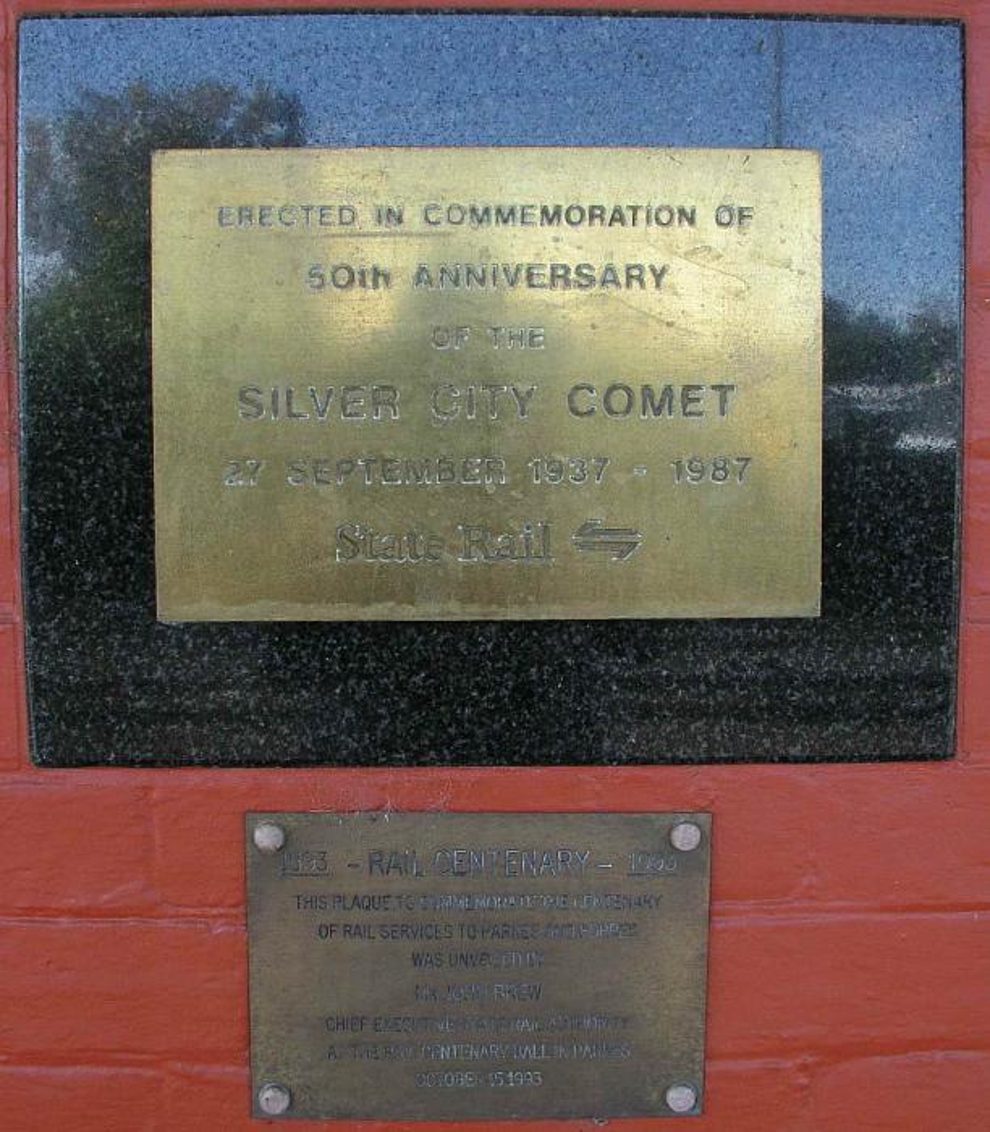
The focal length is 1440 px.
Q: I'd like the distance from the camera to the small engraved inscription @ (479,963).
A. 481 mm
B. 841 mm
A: B
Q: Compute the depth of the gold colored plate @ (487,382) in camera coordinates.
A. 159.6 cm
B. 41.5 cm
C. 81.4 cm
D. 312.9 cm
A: C
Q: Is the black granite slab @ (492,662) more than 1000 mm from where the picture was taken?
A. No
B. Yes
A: A
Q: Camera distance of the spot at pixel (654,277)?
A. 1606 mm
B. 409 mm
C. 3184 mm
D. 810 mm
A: D
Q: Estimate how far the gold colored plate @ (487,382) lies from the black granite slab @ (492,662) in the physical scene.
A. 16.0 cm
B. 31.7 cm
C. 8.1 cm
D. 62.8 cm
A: A
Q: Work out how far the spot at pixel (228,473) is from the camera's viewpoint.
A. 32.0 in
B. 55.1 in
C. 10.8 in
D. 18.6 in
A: A
